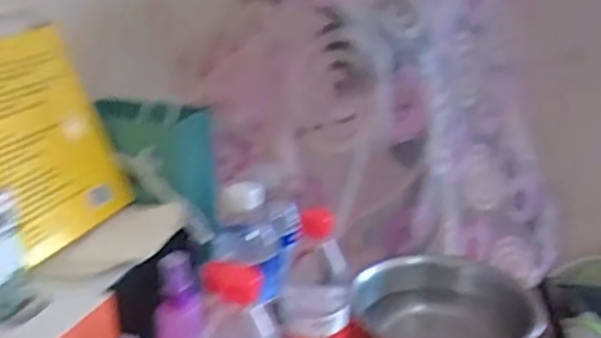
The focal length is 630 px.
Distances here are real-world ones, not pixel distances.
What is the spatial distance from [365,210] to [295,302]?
0.583 feet

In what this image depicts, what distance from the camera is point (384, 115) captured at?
25.47 inches

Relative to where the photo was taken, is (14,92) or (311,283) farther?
(311,283)

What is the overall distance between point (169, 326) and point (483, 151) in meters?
0.593

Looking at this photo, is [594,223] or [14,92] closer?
[14,92]

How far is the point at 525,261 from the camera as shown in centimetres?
99.5

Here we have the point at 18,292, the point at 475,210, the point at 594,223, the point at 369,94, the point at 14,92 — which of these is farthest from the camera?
the point at 594,223

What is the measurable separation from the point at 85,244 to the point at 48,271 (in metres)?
0.045

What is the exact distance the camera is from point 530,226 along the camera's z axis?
100.9cm

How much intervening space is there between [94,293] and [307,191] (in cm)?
29.2

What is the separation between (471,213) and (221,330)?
0.497 metres

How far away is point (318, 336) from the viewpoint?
58.4 cm

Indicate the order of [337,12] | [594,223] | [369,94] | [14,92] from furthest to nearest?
[594,223], [337,12], [369,94], [14,92]

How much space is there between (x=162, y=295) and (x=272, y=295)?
0.137 m

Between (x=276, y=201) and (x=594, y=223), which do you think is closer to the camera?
(x=276, y=201)

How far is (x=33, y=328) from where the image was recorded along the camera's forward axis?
1.428 feet

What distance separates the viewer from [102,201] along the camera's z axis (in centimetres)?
58.4

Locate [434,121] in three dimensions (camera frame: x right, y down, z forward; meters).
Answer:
(0.149, -0.052, 0.706)

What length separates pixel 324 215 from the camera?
574 mm

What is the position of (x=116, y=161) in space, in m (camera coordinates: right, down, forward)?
(-0.177, -0.007, 0.608)

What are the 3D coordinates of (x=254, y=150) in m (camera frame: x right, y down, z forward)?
(-0.051, -0.019, 0.704)

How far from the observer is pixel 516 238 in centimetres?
98.7

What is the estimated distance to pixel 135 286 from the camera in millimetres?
491
